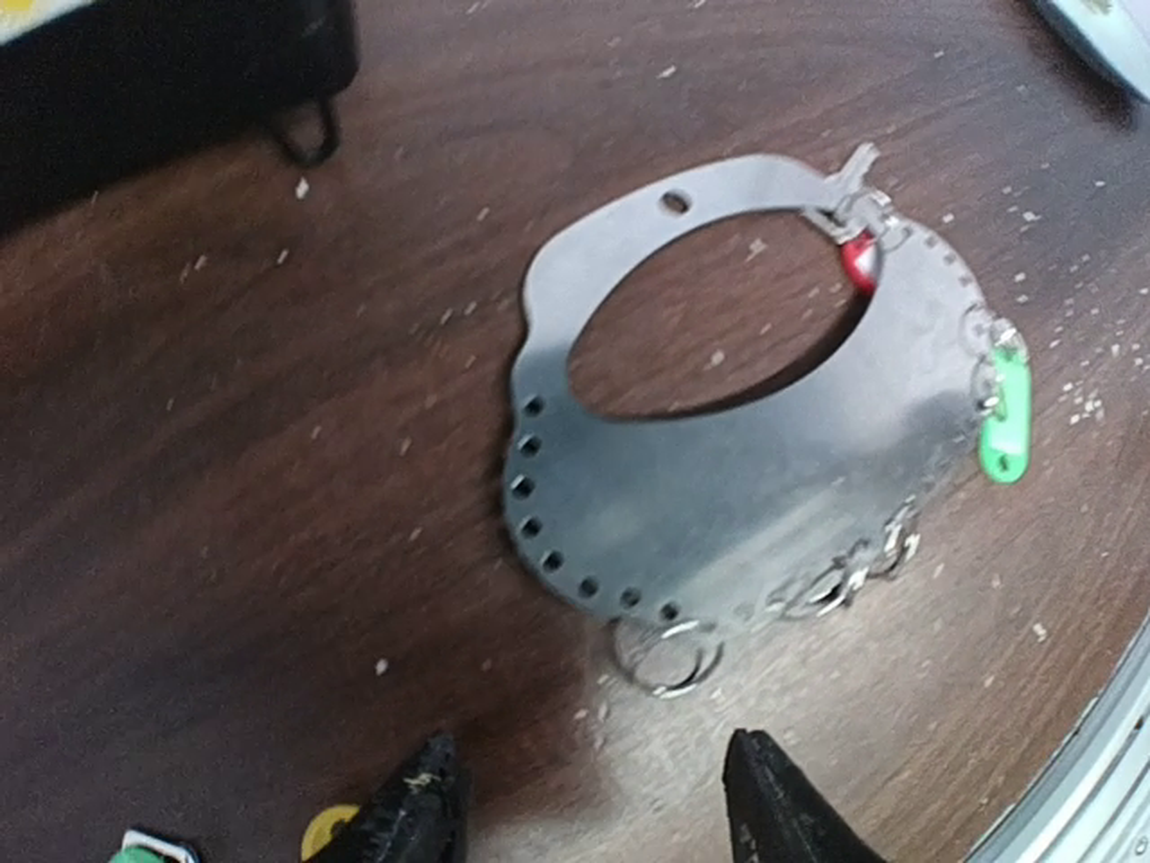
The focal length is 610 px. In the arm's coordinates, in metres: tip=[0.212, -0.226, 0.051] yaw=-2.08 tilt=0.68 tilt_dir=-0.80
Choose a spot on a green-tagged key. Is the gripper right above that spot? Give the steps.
Green-tagged key: pixel (1003, 450)
Spot straight below the gripper: (560, 707)
Error right in the picture ≈ 0.151 m
Error up in the picture ≈ 0.067 m
Picture right, in the arm's axes = (cos(yaw), sin(yaw)) = (cos(-2.08), sin(-2.08)) = (-0.487, -0.873)
Picture up, in the arm's axes = (-sin(yaw), cos(yaw)) = (0.873, -0.487)
Move = error right × picture right + error up × picture up = 0.151 × (-0.487, -0.873) + 0.067 × (0.873, -0.487) = (-0.015, -0.164) m
Goal = tip + move = (0.212, -0.226) + (-0.015, -0.164) = (0.197, -0.390) m
Length of the move = √((-0.015)² + (-0.164)²) = 0.165 m
Lined up (within 0.02 m)? 0.165 ≥ 0.02, so no
